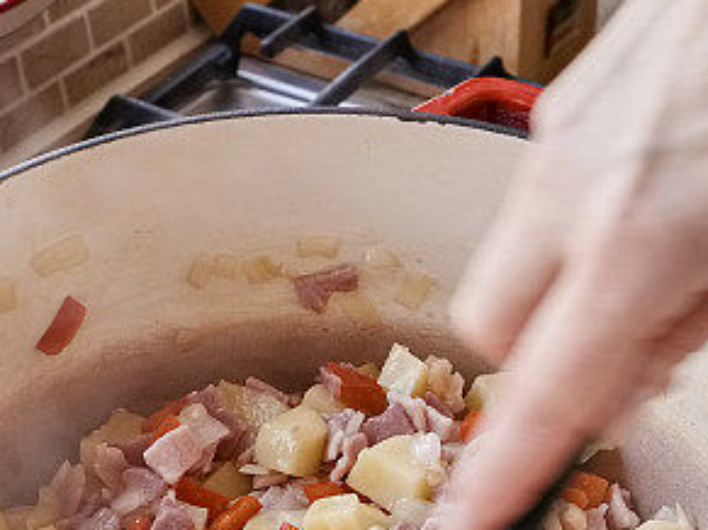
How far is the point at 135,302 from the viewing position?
82 cm

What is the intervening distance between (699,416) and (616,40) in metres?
0.28

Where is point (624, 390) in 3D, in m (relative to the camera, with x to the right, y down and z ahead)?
(0.09, 0.04, 0.47)

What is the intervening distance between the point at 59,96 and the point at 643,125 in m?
0.76

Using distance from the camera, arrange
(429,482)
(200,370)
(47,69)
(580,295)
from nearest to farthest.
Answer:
(580,295) < (429,482) < (200,370) < (47,69)

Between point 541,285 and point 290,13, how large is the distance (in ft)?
2.36

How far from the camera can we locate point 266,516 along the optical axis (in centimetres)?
74

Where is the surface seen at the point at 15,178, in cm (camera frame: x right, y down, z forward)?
(-17, -4, 71)

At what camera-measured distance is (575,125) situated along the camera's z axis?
47 centimetres

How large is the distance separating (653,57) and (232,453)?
0.41m

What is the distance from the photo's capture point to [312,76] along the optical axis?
1168 millimetres

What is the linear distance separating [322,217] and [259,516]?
17 cm

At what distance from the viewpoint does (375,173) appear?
2.52ft

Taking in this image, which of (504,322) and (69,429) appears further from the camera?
(69,429)

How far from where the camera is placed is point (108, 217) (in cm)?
77

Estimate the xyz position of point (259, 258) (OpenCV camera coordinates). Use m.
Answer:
(-0.06, 0.00, 0.83)

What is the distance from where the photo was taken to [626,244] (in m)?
0.44

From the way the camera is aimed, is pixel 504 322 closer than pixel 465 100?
Yes

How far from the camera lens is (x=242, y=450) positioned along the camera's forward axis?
0.80 m

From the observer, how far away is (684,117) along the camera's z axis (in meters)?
0.44

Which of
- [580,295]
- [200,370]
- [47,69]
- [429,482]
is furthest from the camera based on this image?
[47,69]

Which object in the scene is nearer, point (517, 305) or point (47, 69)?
point (517, 305)

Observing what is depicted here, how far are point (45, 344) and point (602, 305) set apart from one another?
0.43 m
